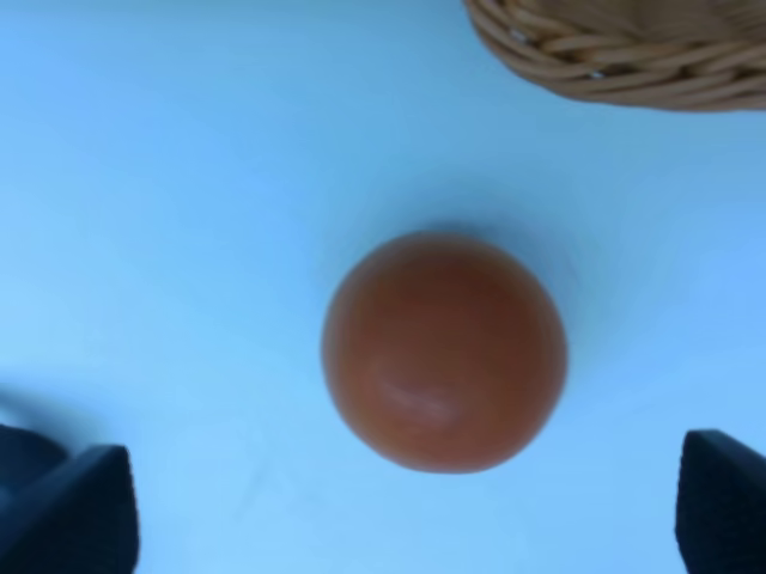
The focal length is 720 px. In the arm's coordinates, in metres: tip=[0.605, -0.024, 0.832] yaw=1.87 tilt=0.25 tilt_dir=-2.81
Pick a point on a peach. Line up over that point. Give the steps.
Peach: pixel (444, 349)
Going straight down, the gripper lands at: (402, 383)
Gap right in the image ≈ 0.010 m
Gap up in the image ≈ 0.008 m
Image right, in the arm's axes = (cos(yaw), sin(yaw)) = (cos(1.87), sin(1.87)) = (-0.295, 0.956)
Image up, in the arm's axes = (-sin(yaw), cos(yaw)) = (-0.956, -0.295)
Move = gap right × image right + gap up × image up = 0.010 × (-0.295, 0.956) + 0.008 × (-0.956, -0.295) = (-0.011, 0.007) m
Goal = tip + move = (0.605, -0.024) + (-0.011, 0.007) = (0.594, -0.017) m
Distance to move = √((-0.011)² + 0.007²) = 0.013 m
Lined up already (within 0.02 m)? 0.013 < 0.02, so yes
